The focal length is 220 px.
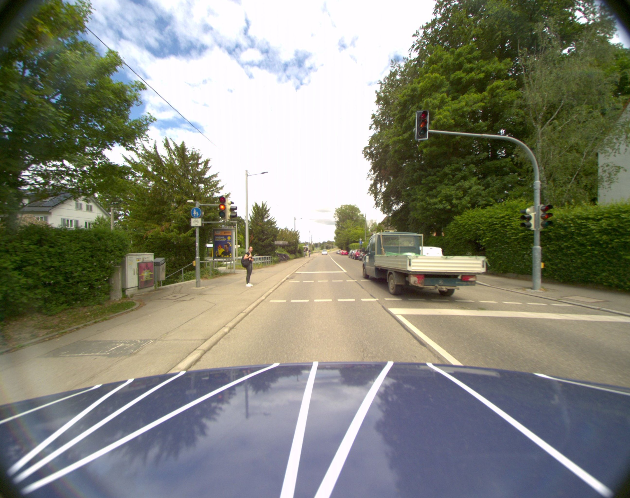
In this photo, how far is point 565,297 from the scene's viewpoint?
752 cm

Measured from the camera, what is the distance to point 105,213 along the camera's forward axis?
3837 cm

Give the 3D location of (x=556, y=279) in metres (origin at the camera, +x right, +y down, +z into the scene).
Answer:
(9.81, 1.12, 9.03)

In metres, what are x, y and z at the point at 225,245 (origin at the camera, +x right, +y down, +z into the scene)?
(-5.87, -0.38, 14.40)

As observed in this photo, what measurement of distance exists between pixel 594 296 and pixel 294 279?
38.2ft

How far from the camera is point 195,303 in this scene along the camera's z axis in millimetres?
6961

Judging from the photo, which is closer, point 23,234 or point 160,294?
point 23,234

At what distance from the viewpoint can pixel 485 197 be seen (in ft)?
47.9

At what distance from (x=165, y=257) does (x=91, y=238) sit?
18.9 feet

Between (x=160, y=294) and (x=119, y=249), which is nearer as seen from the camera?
(x=119, y=249)

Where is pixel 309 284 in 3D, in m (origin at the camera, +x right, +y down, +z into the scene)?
(-0.34, 1.57, 10.54)

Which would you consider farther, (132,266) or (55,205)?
(132,266)

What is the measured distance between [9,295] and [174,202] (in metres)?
8.34

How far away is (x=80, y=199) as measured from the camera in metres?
5.61

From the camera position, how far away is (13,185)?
4.37 m

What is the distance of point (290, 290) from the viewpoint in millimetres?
9180

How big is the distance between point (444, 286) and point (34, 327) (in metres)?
8.60

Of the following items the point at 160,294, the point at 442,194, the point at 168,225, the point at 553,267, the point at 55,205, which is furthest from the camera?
the point at 442,194

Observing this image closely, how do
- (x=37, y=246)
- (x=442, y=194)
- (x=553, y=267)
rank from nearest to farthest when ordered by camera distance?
(x=37, y=246), (x=553, y=267), (x=442, y=194)

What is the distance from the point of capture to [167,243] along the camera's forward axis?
11357 millimetres

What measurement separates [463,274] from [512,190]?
14.2 metres

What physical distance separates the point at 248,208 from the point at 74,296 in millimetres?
16384

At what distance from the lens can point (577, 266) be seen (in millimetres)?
8201
